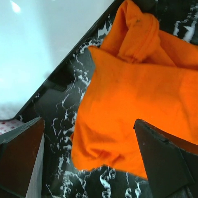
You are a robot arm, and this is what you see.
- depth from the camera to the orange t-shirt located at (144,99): 0.186 m.
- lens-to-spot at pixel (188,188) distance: 0.072 m.
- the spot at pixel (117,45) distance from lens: 0.171 m.
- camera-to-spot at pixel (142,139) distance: 0.135 m.
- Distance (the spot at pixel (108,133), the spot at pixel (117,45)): 0.122 m.
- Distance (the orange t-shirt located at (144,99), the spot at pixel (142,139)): 0.064 m.
